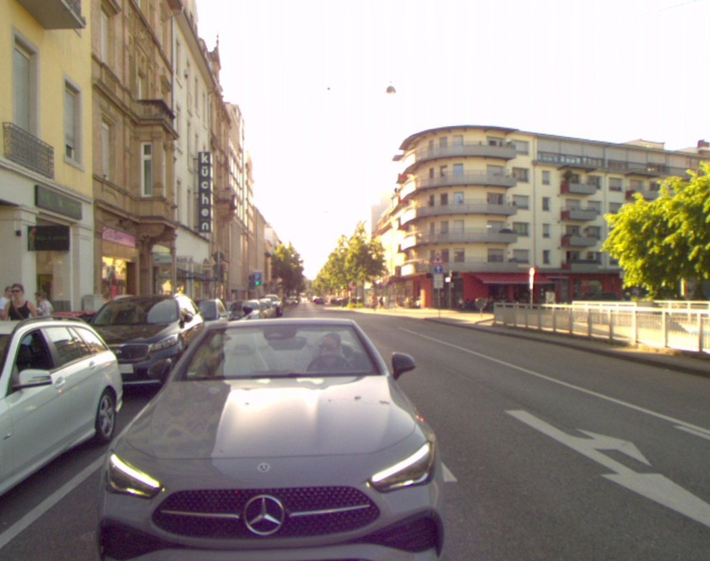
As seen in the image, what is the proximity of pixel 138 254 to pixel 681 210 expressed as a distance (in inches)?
1002

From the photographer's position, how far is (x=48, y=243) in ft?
46.6

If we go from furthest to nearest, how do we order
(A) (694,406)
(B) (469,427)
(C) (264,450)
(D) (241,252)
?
(D) (241,252), (A) (694,406), (B) (469,427), (C) (264,450)

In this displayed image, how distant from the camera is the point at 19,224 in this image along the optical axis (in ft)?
45.4

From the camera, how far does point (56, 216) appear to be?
15847 millimetres

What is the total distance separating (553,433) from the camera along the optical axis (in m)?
7.30

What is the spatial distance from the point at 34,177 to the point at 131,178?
873cm

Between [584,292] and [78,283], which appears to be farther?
[584,292]

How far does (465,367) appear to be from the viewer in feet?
46.4

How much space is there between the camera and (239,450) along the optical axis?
3.13 m

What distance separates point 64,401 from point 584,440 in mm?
5539

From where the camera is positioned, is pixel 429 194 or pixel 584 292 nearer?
pixel 429 194

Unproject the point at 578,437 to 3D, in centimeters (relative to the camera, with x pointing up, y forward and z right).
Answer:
(-180, 718, 252)

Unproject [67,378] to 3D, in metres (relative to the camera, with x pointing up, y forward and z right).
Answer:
(-0.95, 5.73, -2.81)

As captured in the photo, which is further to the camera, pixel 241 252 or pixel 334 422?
pixel 241 252

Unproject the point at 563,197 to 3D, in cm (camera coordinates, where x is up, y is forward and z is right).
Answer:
(879, 6791, 2182)

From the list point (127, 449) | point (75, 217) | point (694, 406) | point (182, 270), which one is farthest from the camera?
point (182, 270)

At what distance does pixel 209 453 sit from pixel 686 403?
891 centimetres

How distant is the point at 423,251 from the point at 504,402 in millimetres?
56382

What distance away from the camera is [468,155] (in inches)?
2447

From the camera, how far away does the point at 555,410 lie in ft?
29.0

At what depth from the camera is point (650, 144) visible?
264ft

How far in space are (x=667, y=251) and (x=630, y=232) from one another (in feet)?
8.09
